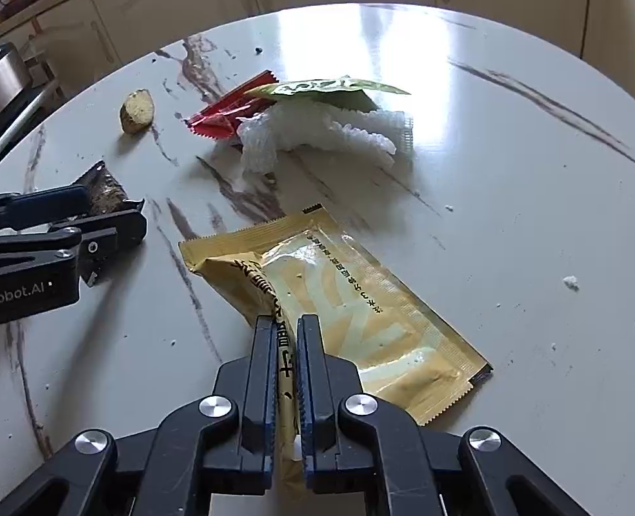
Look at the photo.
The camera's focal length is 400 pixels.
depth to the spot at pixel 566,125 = 0.182 meters.
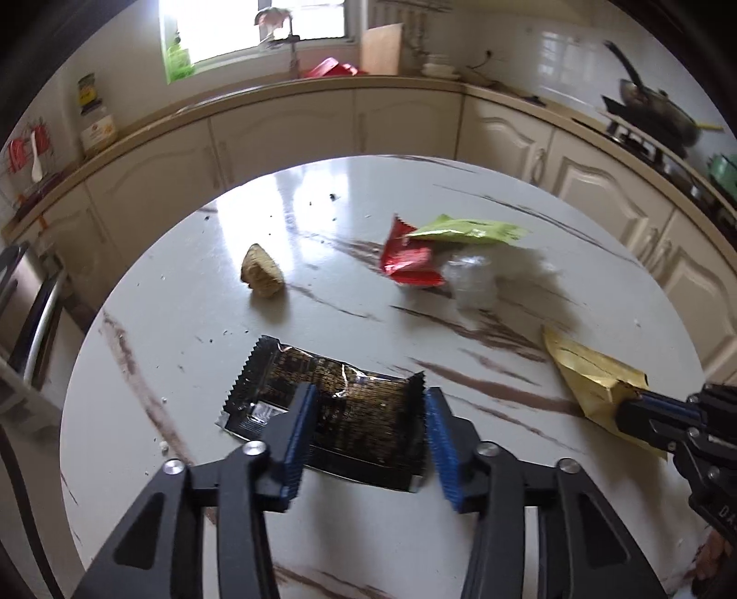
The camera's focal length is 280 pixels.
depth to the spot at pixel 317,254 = 0.212 meters.
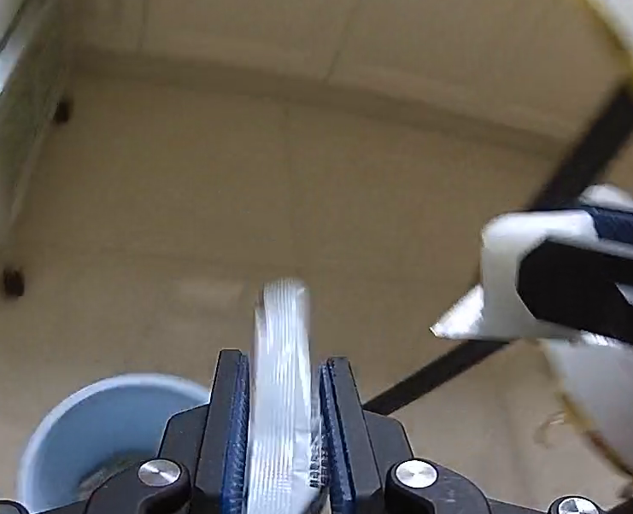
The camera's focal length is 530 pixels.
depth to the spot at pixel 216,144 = 1.070 meters.
